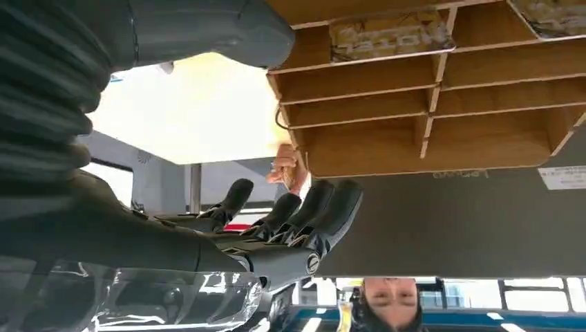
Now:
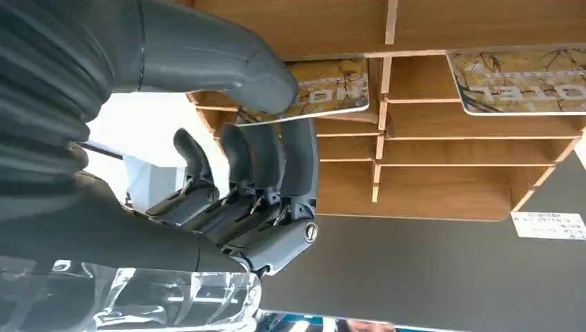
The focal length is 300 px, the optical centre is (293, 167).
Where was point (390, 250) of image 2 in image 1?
[428, 211]
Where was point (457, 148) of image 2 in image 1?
[502, 96]
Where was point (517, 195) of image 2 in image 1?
[556, 140]
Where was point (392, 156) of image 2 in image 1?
[443, 108]
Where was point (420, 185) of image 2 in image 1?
[462, 140]
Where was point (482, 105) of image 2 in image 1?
[554, 32]
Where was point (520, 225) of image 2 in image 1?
[548, 179]
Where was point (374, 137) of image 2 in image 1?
[429, 91]
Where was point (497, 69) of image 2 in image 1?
[558, 5]
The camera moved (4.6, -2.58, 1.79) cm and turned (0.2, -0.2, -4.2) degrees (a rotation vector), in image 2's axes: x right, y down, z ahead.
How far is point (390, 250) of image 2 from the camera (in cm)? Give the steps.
Match in image 1: (428, 211)
Lens distortion: small
Corrected for the turn = (428, 211) rotated by (-0.2, 0.2, 4.2) degrees = (426, 222)
Parallax in x = 426 − 390 = 36 px
Pixels from centre = 426 − 293 = 133 px
Depth = (focal length × move right − pixels from centre × move ahead) ÷ parallax = (300 × 4.6 − 133 × 1.79) ÷ 36 = (1380 − 238.07) ÷ 36 = 1141.93 ÷ 36 = 31.7 cm
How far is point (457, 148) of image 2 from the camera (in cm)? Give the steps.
Match in image 1: (502, 96)
Lens distortion: small
Corrected for the turn = (502, 96) rotated by (-0.2, 0.2, 4.2) degrees = (508, 112)
Parallax in x = 508 − 457 = 51 px
Pixels from centre = 508 − 293 = 215 px
Depth = (focal length × move right − pixels from centre × move ahead) ÷ parallax = (300 × 4.6 − 215 × 1.79) ÷ 51 = (1380 − 384.85) ÷ 51 = 995.15 ÷ 51 = 19.5 cm
